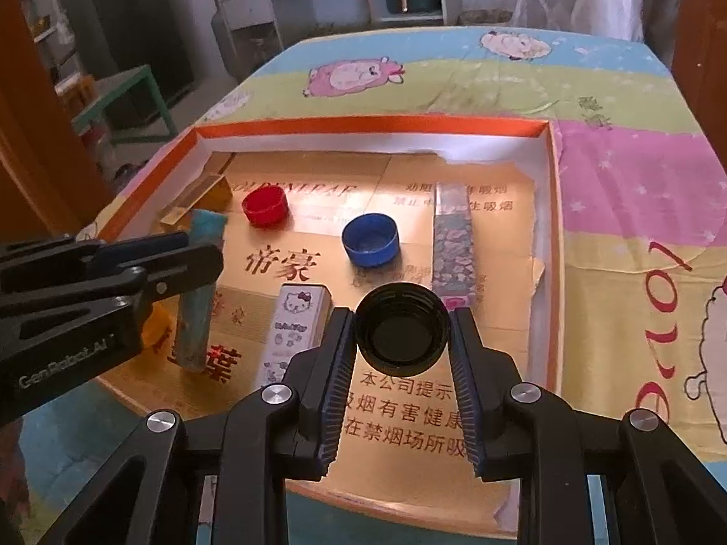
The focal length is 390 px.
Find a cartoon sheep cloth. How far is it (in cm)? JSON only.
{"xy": [357, 74], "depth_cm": 42.5}
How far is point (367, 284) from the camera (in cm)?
20.0
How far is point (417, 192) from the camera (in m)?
0.249
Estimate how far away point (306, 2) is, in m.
1.804
